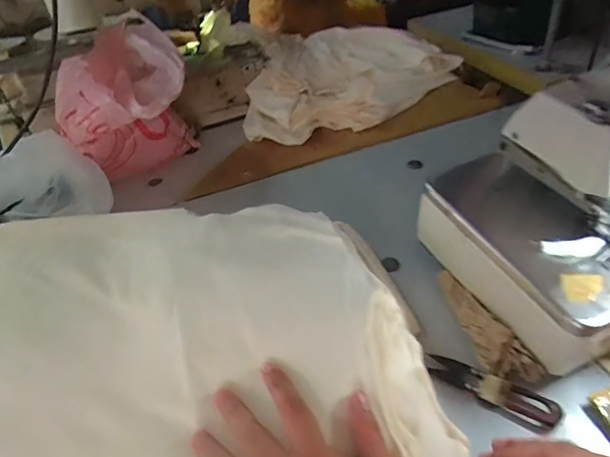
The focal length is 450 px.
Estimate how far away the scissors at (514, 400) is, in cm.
41.1
